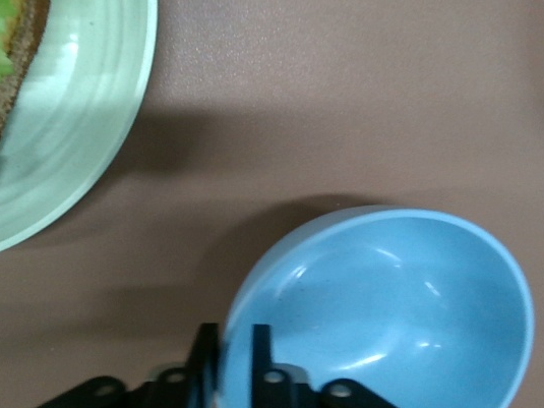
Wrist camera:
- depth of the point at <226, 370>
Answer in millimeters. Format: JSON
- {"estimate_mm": 143}
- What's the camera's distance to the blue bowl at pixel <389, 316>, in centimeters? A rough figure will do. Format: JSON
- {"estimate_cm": 20}
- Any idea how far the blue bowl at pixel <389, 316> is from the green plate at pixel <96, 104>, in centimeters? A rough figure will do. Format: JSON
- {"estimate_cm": 16}
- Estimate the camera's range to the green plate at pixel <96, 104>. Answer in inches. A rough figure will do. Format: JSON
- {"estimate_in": 6}
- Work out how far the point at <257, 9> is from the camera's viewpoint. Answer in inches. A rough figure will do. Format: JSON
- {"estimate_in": 7}
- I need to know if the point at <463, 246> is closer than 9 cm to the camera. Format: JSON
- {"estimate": false}
